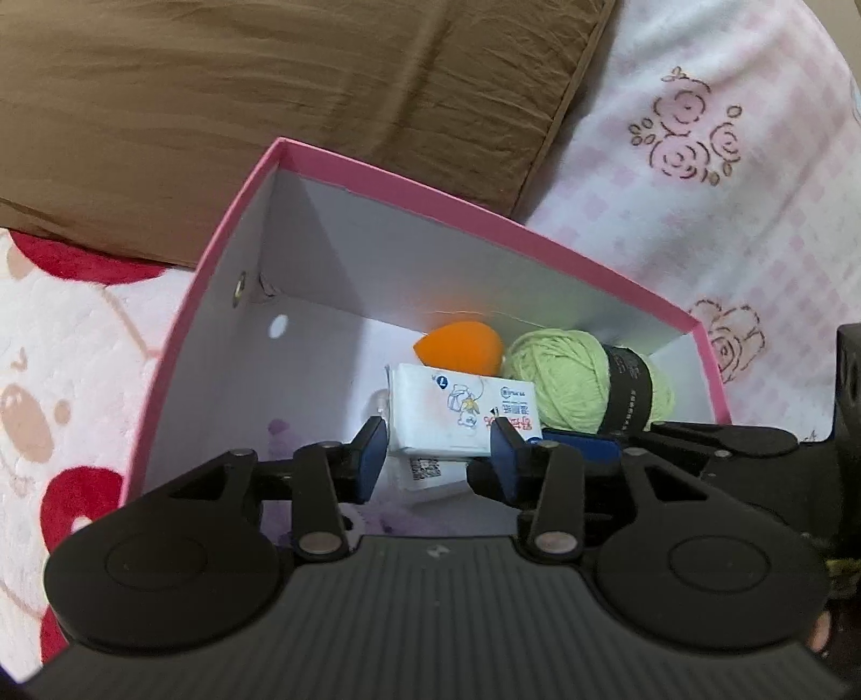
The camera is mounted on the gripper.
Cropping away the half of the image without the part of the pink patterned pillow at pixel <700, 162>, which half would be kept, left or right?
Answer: right
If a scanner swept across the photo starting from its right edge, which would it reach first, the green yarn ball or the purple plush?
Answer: the green yarn ball
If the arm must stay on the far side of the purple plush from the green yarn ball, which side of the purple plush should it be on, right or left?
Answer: left
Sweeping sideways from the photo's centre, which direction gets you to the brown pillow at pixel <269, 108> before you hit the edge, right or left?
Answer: left
